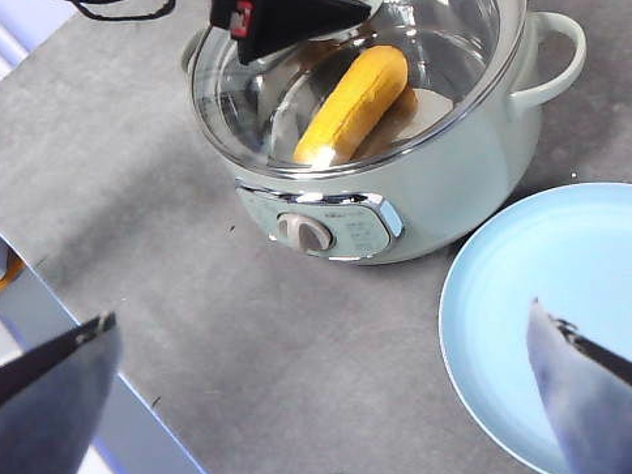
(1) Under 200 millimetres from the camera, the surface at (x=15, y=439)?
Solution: yep
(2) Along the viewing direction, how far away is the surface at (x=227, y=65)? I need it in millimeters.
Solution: 453
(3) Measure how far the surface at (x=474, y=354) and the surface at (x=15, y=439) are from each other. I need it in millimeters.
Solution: 344
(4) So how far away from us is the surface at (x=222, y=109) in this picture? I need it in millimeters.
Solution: 436
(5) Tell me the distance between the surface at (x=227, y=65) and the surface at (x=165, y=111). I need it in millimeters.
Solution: 218
